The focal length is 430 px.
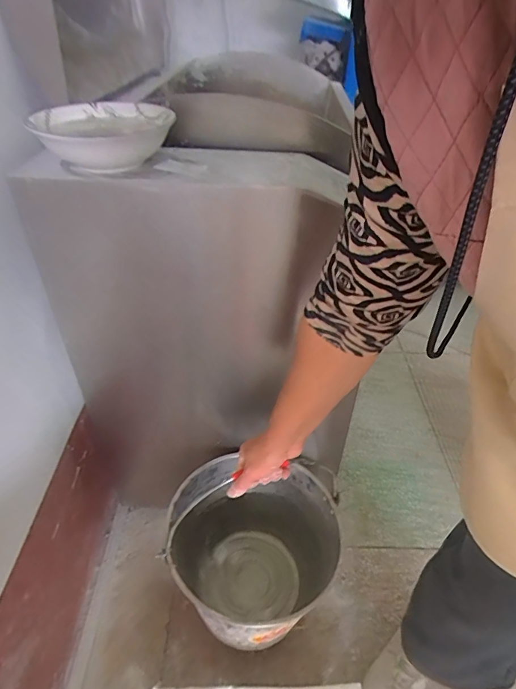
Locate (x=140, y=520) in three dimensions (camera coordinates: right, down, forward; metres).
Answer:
(-0.320, 0.477, 1.161)

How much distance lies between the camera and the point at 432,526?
115.8cm

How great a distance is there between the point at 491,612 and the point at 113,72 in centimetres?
123.7

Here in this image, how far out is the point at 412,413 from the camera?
1.486m

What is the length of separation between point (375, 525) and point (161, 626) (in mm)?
592

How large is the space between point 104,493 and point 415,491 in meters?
0.867

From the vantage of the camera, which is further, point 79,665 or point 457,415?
point 457,415

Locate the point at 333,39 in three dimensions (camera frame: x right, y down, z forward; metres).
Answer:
(0.274, -1.110, 1.556)

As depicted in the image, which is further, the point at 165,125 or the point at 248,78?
the point at 248,78

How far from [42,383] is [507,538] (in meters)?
0.809

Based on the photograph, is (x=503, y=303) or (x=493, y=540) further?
(x=493, y=540)

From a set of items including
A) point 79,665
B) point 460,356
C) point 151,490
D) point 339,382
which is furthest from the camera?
point 460,356

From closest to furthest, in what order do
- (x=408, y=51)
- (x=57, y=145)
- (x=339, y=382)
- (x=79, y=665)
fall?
1. (x=408, y=51)
2. (x=339, y=382)
3. (x=57, y=145)
4. (x=79, y=665)

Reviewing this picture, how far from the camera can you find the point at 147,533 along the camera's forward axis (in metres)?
1.142

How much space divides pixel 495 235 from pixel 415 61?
0.089 m

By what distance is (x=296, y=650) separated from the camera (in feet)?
3.111

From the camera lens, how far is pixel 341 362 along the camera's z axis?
1.634 ft

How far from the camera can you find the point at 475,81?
0.184 metres

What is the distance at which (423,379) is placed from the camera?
5.300ft

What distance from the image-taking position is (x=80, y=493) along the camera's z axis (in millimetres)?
963

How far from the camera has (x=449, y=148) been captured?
205 mm

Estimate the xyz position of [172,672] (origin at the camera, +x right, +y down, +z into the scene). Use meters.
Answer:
(-0.179, 0.687, 0.895)

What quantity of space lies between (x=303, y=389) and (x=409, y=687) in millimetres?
734
